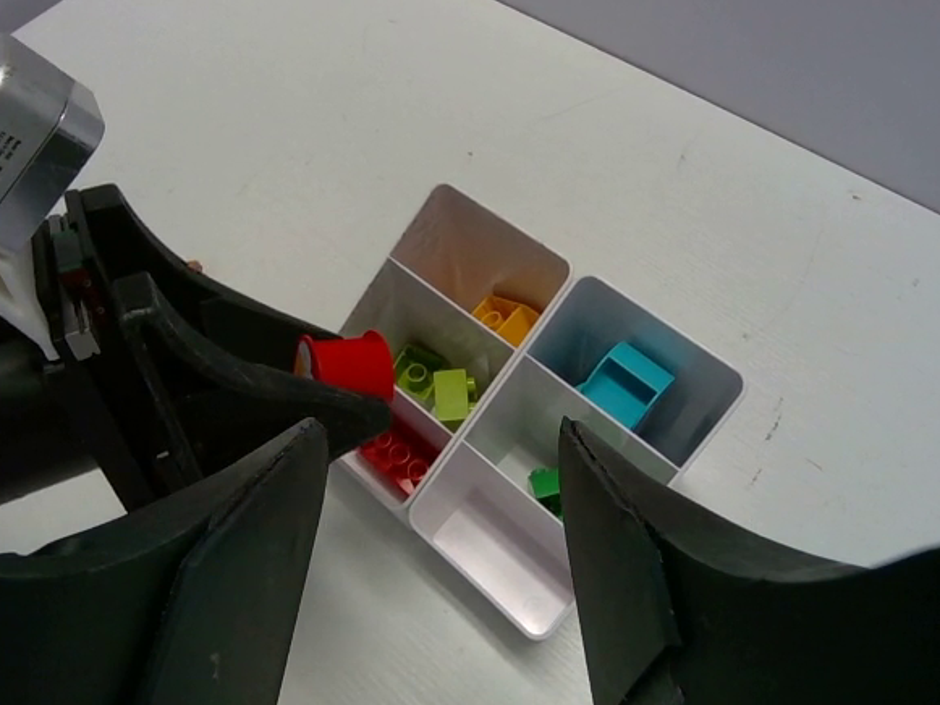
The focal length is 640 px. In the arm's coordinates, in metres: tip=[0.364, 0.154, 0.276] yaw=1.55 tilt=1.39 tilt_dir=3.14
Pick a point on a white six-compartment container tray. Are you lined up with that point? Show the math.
White six-compartment container tray: at (473, 508)
Where the gripper would land if it went straight down: (487, 603)
Gap right in the picture ≈ -0.008 m
Gap up in the picture ≈ 0.056 m
Picture right, in the arm's axes = (cos(yaw), sin(yaw)) = (cos(1.55), sin(1.55)) = (0.021, 1.000)
Picture up, in the arm's axes = (-sin(yaw), cos(yaw)) = (-1.000, 0.021)
Move = gap right × picture right + gap up × picture up = -0.008 × (0.021, 1.000) + 0.056 × (-1.000, 0.021) = (-0.056, -0.007) m
New position = tip + move = (0.364, 0.154) + (-0.056, -0.007) = (0.308, 0.147) m
Distance to move = √((-0.056)² + (-0.007)²) = 0.056 m
Lined up (within 0.02 m)? 0.056 ≥ 0.02, so no
